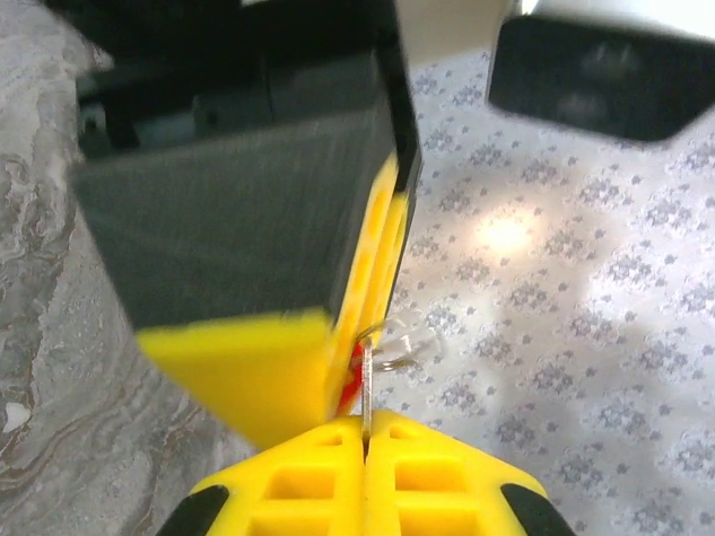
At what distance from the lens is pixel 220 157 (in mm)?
74

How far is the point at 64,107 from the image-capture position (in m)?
0.45

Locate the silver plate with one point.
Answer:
(365,387)

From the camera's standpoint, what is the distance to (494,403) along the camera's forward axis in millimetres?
612

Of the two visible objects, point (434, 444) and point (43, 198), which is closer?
point (434, 444)

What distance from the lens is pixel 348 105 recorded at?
0.259ft

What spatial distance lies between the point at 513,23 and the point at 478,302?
59.8 cm

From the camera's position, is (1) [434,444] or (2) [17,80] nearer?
(1) [434,444]

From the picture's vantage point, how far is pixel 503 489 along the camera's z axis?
60 mm

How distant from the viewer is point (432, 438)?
0.249 feet

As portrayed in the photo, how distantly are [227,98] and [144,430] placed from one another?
0.43 metres

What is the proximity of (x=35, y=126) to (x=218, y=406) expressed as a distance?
18.23 inches

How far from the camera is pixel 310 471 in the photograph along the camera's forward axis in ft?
0.23

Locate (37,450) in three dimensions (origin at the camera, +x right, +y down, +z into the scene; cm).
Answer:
(-24.9, 14.3, 34.0)

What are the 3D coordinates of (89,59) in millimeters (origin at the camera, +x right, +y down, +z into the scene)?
(-306, -239, 500)

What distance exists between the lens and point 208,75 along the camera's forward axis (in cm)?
8.6

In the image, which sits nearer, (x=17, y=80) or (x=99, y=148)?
(x=99, y=148)

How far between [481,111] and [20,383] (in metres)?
0.69
